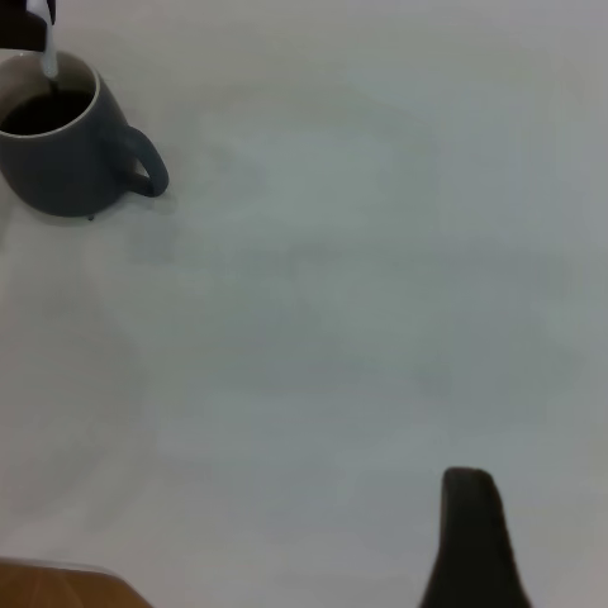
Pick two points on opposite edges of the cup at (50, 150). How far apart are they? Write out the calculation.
Physical size ≈ 9.6 cm
Edge pixels: (9, 183), (116, 101)
Apparent size = sqrt((116 - 9)^2 + (183 - 101)^2) = 135 px
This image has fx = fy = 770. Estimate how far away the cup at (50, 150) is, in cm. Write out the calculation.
Depth = focal length * physical size / apparent size = 770 * 9.6 / 135 = 54.8 cm
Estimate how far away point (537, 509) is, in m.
0.47
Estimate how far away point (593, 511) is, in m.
0.47
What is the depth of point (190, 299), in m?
0.54
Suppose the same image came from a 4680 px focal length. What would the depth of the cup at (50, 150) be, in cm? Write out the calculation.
Depth = focal length * physical size / apparent size = 4680 * 9.6 / 135 = 332.8 cm
